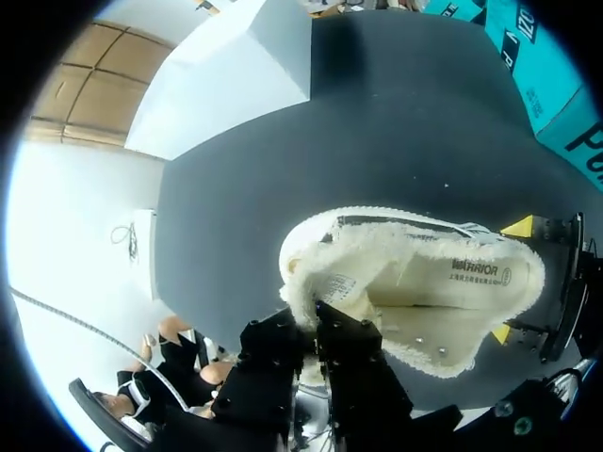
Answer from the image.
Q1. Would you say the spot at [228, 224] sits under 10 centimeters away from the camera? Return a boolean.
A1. False

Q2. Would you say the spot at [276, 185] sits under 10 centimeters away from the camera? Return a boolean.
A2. False

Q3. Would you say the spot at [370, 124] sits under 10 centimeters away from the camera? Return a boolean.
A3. False

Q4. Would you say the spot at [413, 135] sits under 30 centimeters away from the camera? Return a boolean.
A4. True

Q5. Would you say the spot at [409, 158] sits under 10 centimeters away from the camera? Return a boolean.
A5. False

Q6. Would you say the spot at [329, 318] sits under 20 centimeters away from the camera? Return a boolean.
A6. True

